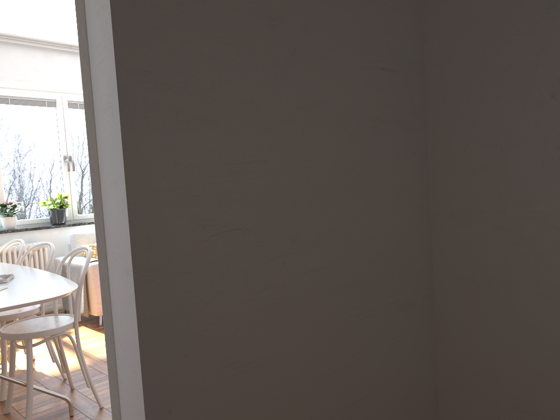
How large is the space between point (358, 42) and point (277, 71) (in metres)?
0.35

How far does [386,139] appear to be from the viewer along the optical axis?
148 cm

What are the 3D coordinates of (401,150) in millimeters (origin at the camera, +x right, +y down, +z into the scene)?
(385, -215, 1536)

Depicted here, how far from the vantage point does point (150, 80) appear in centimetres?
92

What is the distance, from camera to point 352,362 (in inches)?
53.5

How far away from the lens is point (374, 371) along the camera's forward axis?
1437 mm

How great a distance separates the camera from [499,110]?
1472mm

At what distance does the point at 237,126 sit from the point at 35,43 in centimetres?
504

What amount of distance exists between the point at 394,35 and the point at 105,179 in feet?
3.34

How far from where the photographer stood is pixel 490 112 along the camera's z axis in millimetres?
1493

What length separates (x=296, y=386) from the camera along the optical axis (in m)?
1.20

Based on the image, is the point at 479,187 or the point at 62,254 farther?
the point at 62,254

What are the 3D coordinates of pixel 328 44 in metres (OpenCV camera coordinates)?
(0.13, -0.46, 1.28)

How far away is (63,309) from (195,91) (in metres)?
5.05

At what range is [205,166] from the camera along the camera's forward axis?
1.01 m

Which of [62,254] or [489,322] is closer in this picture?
[489,322]

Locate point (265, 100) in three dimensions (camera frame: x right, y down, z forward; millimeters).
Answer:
(-34, -274, 1124)

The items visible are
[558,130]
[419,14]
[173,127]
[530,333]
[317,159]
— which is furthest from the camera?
[419,14]

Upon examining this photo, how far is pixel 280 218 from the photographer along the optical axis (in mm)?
1159

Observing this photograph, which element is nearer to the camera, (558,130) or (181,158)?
(181,158)

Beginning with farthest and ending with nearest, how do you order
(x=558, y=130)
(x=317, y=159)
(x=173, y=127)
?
1. (x=558, y=130)
2. (x=317, y=159)
3. (x=173, y=127)

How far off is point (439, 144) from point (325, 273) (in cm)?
67

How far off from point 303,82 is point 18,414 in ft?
8.68
